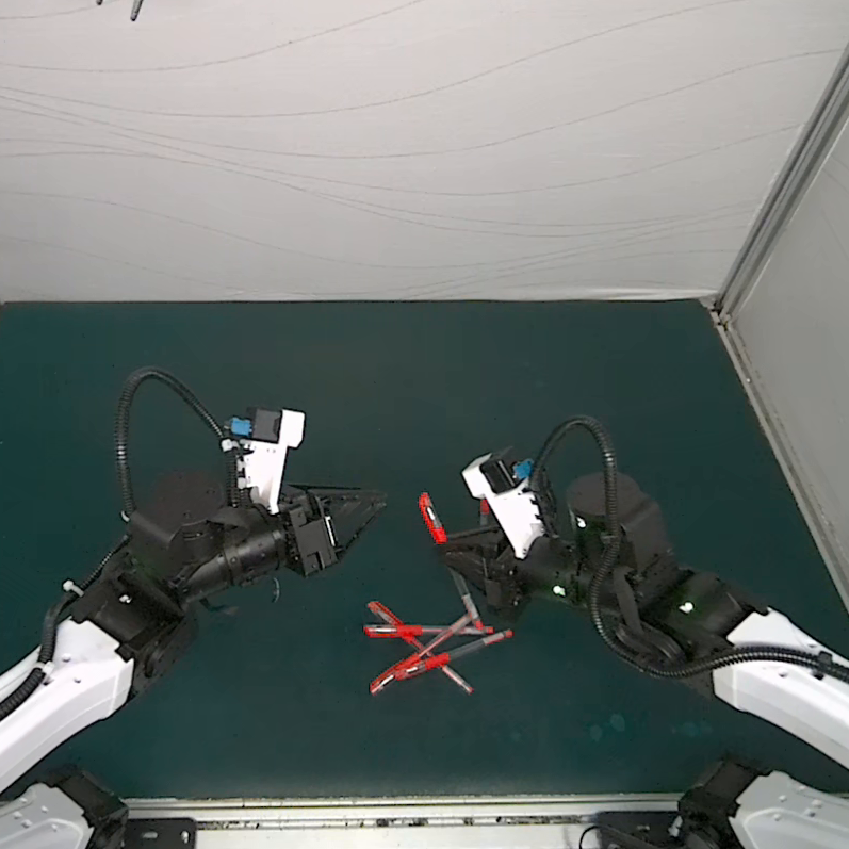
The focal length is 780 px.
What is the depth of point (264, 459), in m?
0.68
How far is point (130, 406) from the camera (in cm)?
58.3
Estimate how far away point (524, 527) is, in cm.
70.5
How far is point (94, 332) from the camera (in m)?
1.22
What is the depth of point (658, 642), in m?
0.59
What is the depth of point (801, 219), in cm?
111.6
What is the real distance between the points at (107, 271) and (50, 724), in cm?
82.5
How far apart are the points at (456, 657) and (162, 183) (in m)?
0.73
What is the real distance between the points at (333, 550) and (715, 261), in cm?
88.2
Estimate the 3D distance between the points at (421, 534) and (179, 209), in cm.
61.1
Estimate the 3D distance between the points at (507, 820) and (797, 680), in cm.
38.5
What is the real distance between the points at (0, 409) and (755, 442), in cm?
109.1
